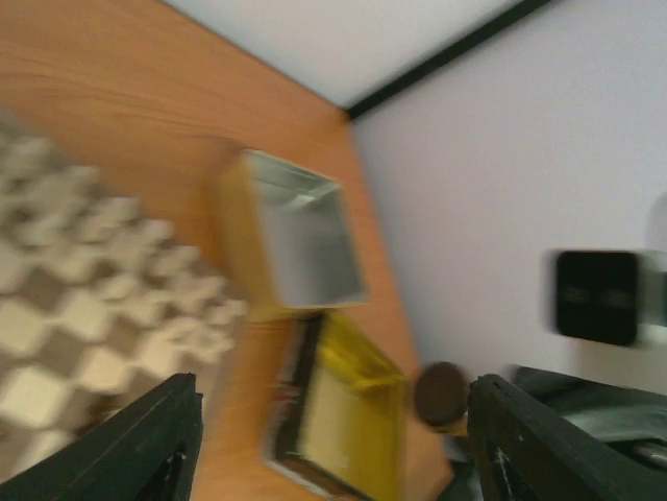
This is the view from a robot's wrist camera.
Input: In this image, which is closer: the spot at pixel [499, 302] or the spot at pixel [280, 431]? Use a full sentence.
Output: Of the spot at pixel [499, 302] and the spot at pixel [280, 431], the shallower in depth is the spot at pixel [280, 431].
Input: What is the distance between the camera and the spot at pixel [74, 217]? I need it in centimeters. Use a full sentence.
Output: Measured from the camera, the spot at pixel [74, 217] is 29.6 cm away.
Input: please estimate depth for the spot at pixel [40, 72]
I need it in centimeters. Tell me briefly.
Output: The depth of the spot at pixel [40, 72] is 33.9 cm.
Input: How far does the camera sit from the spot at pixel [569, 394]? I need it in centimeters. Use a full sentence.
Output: The distance from the camera to the spot at pixel [569, 394] comes out to 15.1 cm.
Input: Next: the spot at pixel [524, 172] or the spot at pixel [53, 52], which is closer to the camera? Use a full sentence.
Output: Measured from the camera, the closer of the spot at pixel [524, 172] and the spot at pixel [53, 52] is the spot at pixel [53, 52].
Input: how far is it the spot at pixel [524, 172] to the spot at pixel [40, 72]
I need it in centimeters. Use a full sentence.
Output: Measured point to point, the spot at pixel [524, 172] and the spot at pixel [40, 72] are 68.9 cm apart.
